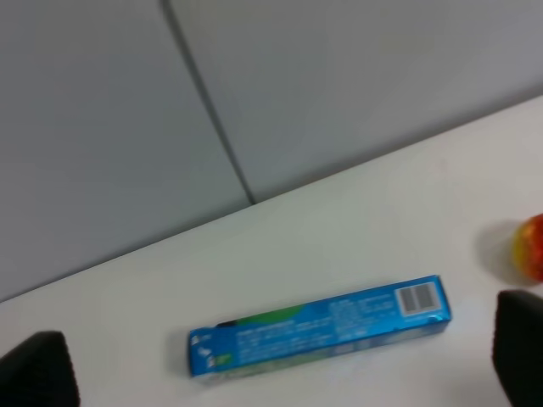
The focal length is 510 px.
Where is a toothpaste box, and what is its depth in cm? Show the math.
Position in the image: (318, 324)
Opposite edges: (188, 359), (447, 301)
Size in the image = √((447 − 188)² + (359 − 301)²) = 265 px
Actual size ≈ 23.1 cm
Depth = focal length × actual size ÷ size in the image = 510 × 23.1 ÷ 265 = 44.5 cm
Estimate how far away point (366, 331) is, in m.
0.444
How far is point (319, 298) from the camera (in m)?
0.515
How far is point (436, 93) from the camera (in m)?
0.523
